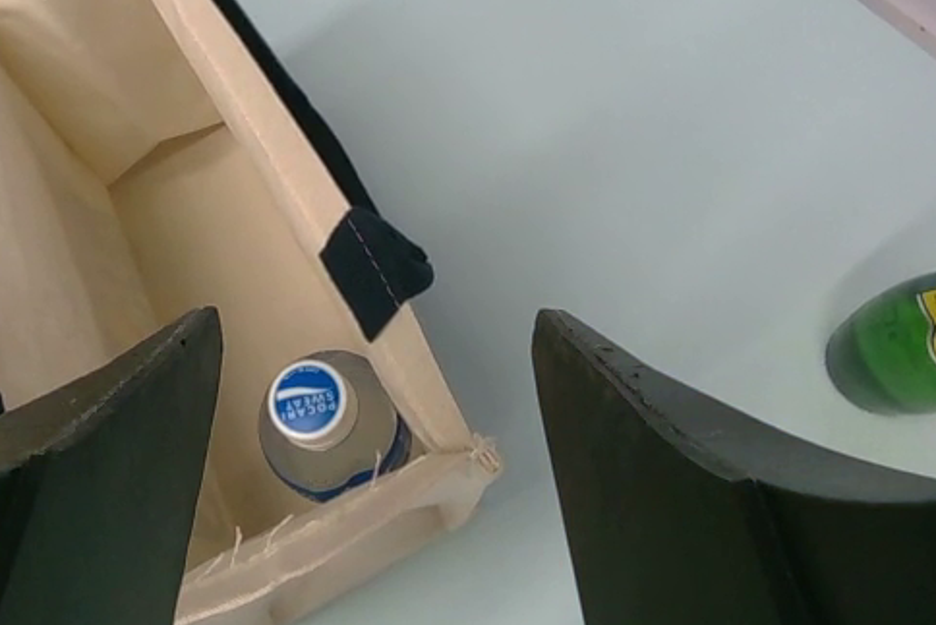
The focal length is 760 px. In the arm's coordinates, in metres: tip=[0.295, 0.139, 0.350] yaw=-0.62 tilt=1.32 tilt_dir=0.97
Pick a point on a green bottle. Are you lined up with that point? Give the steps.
Green bottle: pixel (911, 353)
Going straight down, the gripper lands at: (403, 432)
Error right in the picture ≈ 0.250 m
Error up in the picture ≈ 0.057 m
Picture right, in the arm's axes = (cos(yaw), sin(yaw)) = (cos(-0.62), sin(-0.62)) = (0.814, -0.581)
Picture up, in the arm's axes = (-sin(yaw), cos(yaw)) = (0.581, 0.814)
Move = error right × picture right + error up × picture up = 0.250 × (0.814, -0.581) + 0.057 × (0.581, 0.814) = (0.237, -0.099) m
New position = tip + move = (0.295, 0.139) + (0.237, -0.099) = (0.532, 0.040) m
Distance to move = √(0.237² + (-0.099)²) = 0.257 m
Lined up (within 0.02 m)? 0.257 ≥ 0.02, so no
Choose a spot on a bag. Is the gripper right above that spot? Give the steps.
Bag: pixel (105, 159)
Going straight down, the gripper lands at: (403, 432)
Error right in the picture ≈ -0.208 m
Error up in the picture ≈ 0.216 m
Picture right, in the arm's axes = (cos(yaw), sin(yaw)) = (cos(-0.62), sin(-0.62)) = (0.814, -0.581)
Picture up, in the arm's axes = (-sin(yaw), cos(yaw)) = (0.581, 0.814)
Move = error right × picture right + error up × picture up = -0.208 × (0.814, -0.581) + 0.216 × (0.581, 0.814) = (-0.044, 0.297) m
New position = tip + move = (0.295, 0.139) + (-0.044, 0.297) = (0.251, 0.436) m
Distance to move = √((-0.044)² + 0.297²) = 0.300 m
Lined up (within 0.02 m)? 0.300 ≥ 0.02, so no
